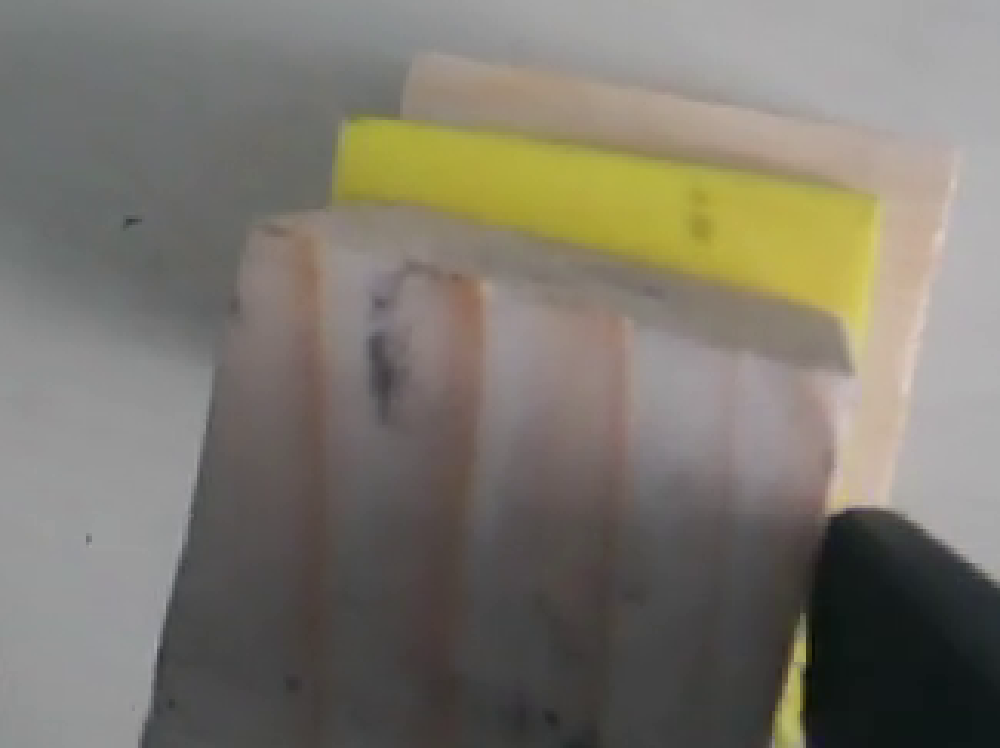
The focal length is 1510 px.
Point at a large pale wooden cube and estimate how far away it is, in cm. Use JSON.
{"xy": [500, 543], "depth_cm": 11.5}
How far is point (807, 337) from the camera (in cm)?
13.0
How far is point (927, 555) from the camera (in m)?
0.11
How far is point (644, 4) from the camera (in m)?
0.30
